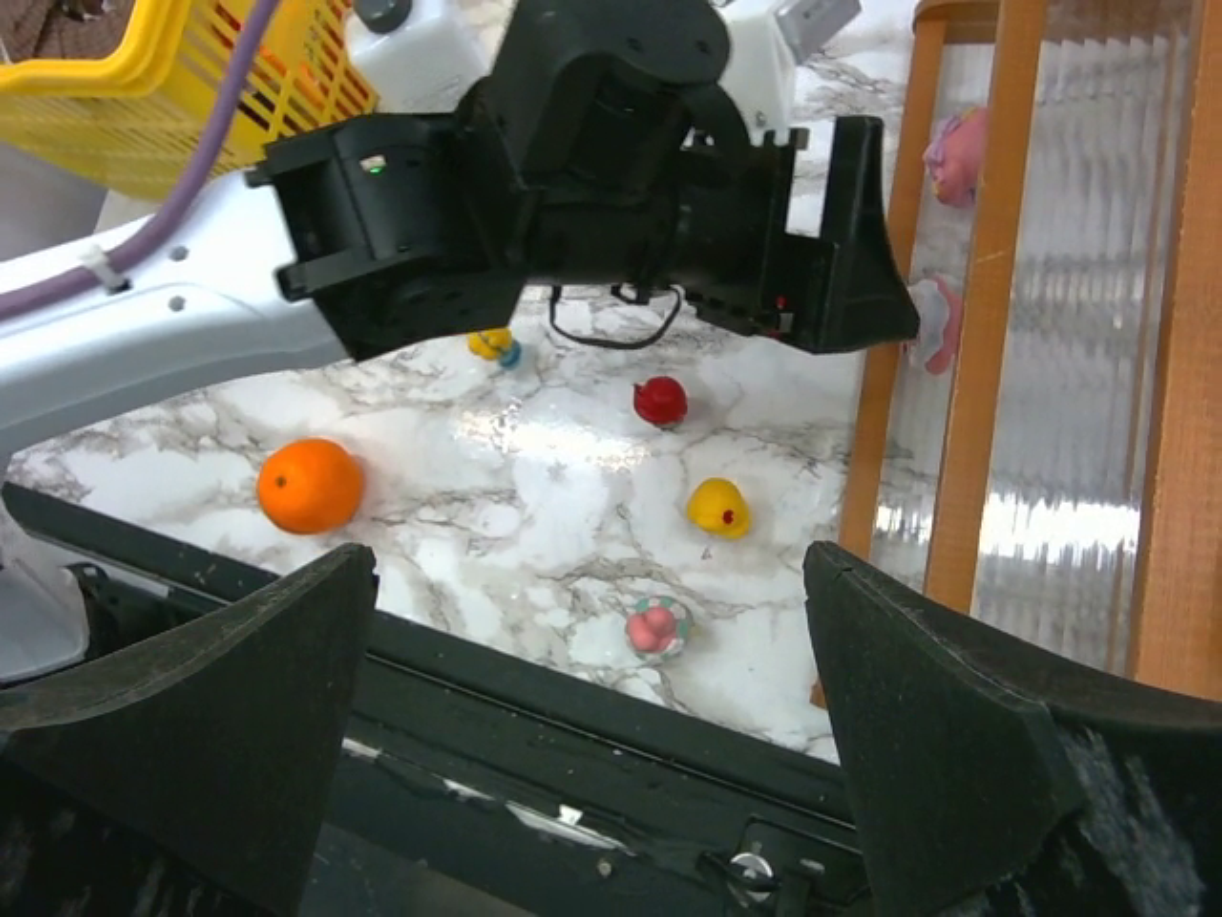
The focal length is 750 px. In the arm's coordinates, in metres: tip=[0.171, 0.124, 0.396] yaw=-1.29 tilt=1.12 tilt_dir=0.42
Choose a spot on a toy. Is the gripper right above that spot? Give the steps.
Toy: at (718, 511)
Spot straight below the gripper: (764, 615)
Error right in the image ≈ -0.020 m
Error up in the image ≈ 0.064 m
Image right, in the arm's axes = (cos(yaw), sin(yaw)) = (cos(-1.29), sin(-1.29)) = (0.277, -0.961)
Image up, in the arm's axes = (-sin(yaw), cos(yaw)) = (0.961, 0.277)
Move = error right · image right + error up · image up = -0.020 · (0.277, -0.961) + 0.064 · (0.961, 0.277) = (0.056, 0.037) m
New position = tip + move = (0.171, 0.124) + (0.056, 0.037) = (0.227, 0.161) m
Length of the move = √(0.056² + 0.037²) = 0.067 m
Lined up (within 0.02 m)? 0.067 ≥ 0.02, so no
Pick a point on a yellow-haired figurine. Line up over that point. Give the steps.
Yellow-haired figurine: at (493, 348)
Spot straight below the gripper: (764, 615)
Error right in the image ≈ -0.181 m
Error up in the image ≈ 0.195 m
Image right, in the arm's axes = (cos(yaw), sin(yaw)) = (cos(-1.29), sin(-1.29)) = (0.277, -0.961)
Image up, in the arm's axes = (-sin(yaw), cos(yaw)) = (0.961, 0.277)
Move = error right · image right + error up · image up = -0.181 · (0.277, -0.961) + 0.195 · (0.961, 0.277) = (0.137, 0.228) m
New position = tip + move = (0.171, 0.124) + (0.137, 0.228) = (0.308, 0.352) m
Length of the move = √(0.137² + 0.228²) = 0.266 m
Already lined up (within 0.02 m)? 0.266 ≥ 0.02, so no
